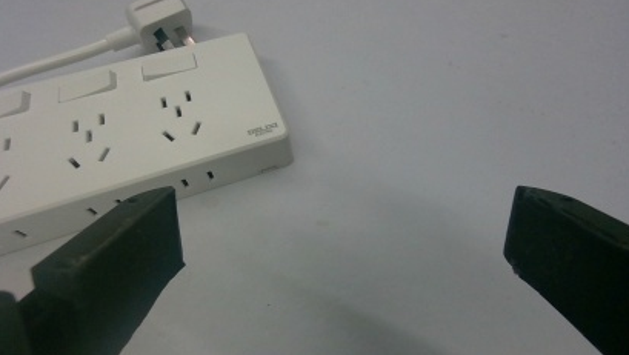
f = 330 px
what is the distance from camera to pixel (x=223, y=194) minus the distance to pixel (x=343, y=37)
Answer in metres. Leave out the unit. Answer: -0.063
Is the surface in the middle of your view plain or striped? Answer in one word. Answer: Plain
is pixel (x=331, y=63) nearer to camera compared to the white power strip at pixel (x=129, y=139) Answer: no
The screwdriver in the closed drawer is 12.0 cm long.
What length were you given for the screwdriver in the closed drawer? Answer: 12.0 cm
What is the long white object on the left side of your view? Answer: It is a power strip with several sockets.
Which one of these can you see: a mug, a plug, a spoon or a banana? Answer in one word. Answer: Plug
